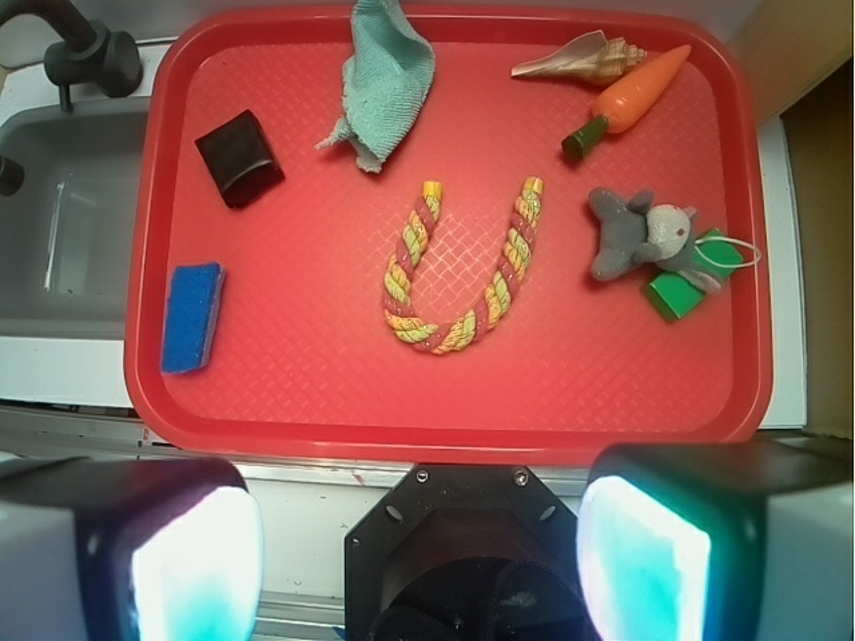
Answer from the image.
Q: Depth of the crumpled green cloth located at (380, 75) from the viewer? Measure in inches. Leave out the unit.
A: 10.8
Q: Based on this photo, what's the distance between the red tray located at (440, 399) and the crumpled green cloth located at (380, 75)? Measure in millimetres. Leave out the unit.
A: 209
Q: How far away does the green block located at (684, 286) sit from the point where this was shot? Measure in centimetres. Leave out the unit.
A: 26.7
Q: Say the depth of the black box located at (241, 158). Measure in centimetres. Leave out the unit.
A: 27.1
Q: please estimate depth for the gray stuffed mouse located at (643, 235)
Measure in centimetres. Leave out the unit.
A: 25.9
